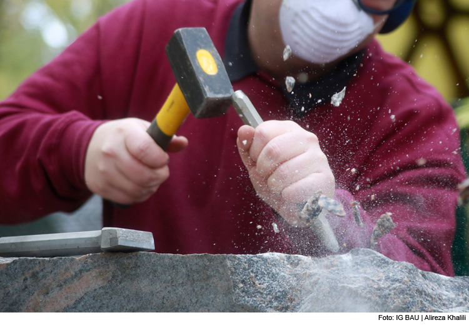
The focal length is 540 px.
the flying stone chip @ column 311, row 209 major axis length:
32 mm
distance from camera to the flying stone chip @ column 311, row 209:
471 mm
